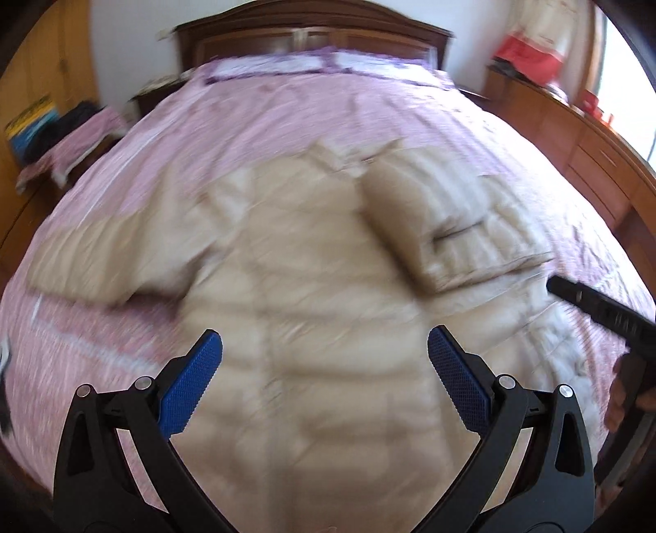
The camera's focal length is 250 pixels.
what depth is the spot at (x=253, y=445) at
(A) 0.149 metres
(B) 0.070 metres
A

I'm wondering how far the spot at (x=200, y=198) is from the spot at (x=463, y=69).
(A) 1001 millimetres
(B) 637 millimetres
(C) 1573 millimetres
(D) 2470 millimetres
D

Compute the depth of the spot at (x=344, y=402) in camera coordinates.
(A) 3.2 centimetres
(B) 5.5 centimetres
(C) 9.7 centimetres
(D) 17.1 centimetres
D

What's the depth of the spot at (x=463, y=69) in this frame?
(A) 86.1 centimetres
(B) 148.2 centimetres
B

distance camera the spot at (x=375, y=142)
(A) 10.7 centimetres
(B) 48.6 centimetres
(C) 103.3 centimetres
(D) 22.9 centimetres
B

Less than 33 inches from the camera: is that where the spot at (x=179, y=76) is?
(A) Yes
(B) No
B

